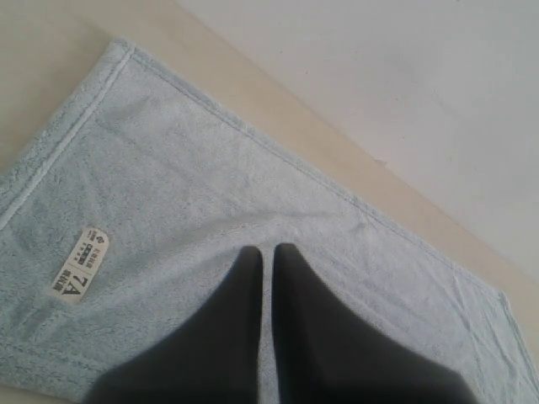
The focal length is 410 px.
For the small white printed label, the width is 2.0 cm.
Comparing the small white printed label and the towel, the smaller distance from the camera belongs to the small white printed label.
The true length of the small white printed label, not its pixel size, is 5.8 cm.
